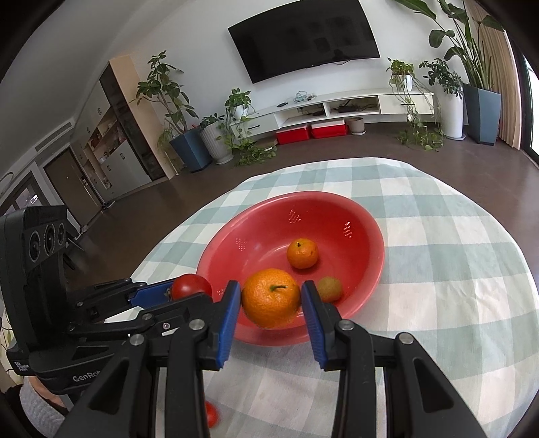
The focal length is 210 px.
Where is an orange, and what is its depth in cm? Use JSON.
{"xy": [270, 294], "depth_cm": 11.3}
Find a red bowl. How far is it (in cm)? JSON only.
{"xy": [253, 242], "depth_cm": 27.6}
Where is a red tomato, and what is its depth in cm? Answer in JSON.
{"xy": [186, 285], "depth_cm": 14.2}
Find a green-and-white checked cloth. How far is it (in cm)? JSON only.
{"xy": [429, 298], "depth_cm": 15.4}
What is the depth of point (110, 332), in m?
0.079
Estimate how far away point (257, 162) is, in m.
1.914
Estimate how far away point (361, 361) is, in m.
0.056
